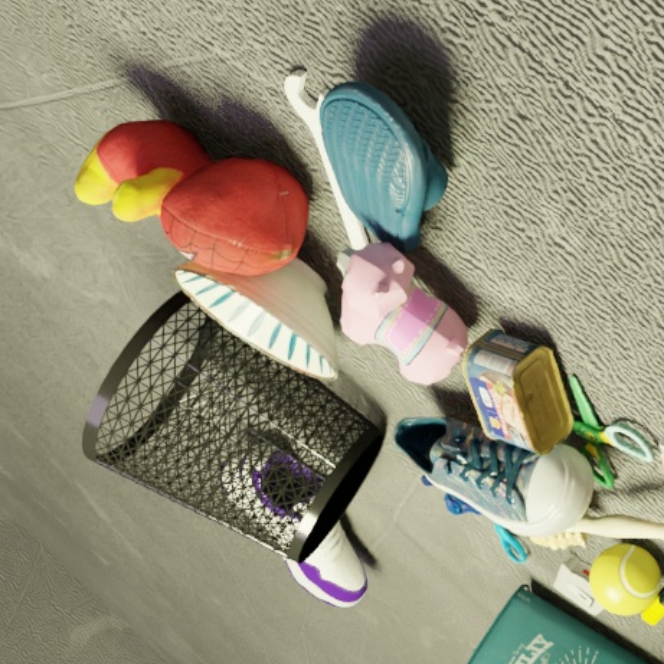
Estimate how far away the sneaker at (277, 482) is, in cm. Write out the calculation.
Edges: (271, 448), (348, 607)
Actual size across the line of sight ≈ 21.4 cm
Apparent size = sqrt((348 - 271)^2 + (607 - 448)^2) = 177 px
Focal length ≈ 1320 px
Distance = focal length * actual size / apparent size = 1320 * 21.4 / 177 = 159.6 cm
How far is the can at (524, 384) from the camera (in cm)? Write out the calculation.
Edges: (518, 337), (518, 447)
Actual size across the line of sight ≈ 9.1 cm
Apparent size = 447 - 337 = 110 px
Distance = focal length * actual size / apparent size = 1320 * 9.1 / 110 = 109.2 cm
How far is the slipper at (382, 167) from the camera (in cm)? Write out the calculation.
Edges: (319, 104), (419, 241)
Actual size across the line of sight ≈ 12.6 cm
Apparent size = sqrt((419 - 319)^2 + (241 - 104)^2) = 170 px
Distance = focal length * actual size / apparent size = 1320 * 12.6 / 170 = 97.8 cm
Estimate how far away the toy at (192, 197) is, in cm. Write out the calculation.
Edges: (87, 156), (303, 243)
Actual size across the line of sight ≈ 20.1 cm
Apparent size = sqrt((303 - 87)^2 + (243 - 156)^2) = 233 px
Distance = focal length * actual size / apparent size = 1320 * 20.1 / 233 = 113.9 cm
